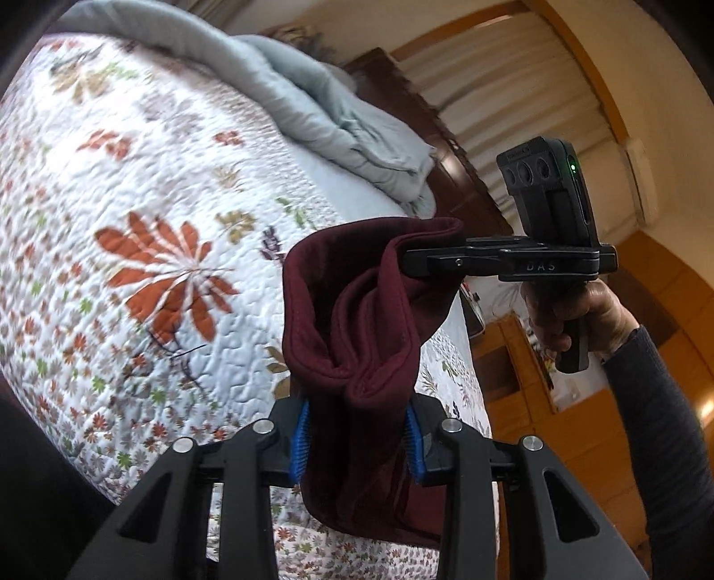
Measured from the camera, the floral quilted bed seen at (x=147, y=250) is 0.221 m away.
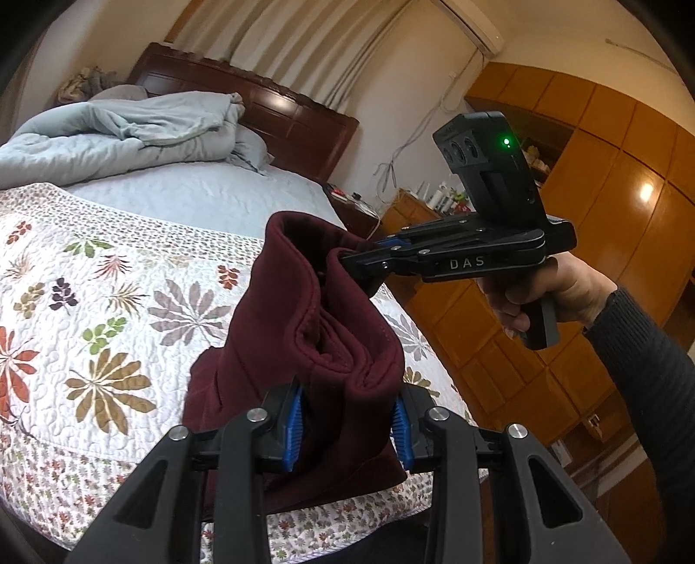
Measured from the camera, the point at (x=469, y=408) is 1.470 m away.
